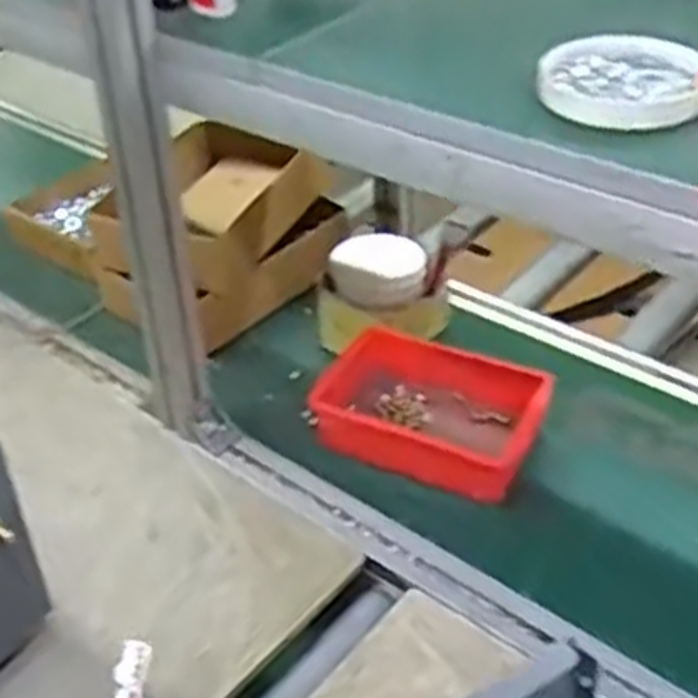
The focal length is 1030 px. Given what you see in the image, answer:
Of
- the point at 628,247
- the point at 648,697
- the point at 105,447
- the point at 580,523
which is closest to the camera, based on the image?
the point at 628,247

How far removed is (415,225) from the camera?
4.001 ft

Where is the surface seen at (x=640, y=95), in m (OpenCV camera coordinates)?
(0.183, -0.159, 0.645)

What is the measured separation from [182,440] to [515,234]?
79.8cm

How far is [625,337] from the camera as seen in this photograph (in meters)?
1.141

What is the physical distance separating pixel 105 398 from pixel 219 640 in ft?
1.170

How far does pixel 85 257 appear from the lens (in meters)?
1.162

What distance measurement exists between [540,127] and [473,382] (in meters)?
0.430

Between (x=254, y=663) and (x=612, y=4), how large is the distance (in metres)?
0.700

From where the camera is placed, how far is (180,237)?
0.930 meters

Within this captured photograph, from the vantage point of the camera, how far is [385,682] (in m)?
0.780

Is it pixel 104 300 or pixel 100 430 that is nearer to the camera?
pixel 100 430

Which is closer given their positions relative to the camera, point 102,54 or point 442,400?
point 102,54

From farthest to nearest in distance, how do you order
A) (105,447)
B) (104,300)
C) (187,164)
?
(187,164)
(104,300)
(105,447)

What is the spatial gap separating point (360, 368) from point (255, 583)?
257mm

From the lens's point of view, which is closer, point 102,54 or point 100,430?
point 102,54

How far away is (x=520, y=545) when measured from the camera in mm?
890

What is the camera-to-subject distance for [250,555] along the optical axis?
889mm

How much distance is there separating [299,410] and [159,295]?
0.193m

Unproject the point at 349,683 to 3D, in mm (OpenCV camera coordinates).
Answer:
(0, 250, 785)

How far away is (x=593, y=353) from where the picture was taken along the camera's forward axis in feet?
3.684

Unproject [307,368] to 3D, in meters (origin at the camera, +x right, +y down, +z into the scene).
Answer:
(-0.044, 0.021, 1.085)

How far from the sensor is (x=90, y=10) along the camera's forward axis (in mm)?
778
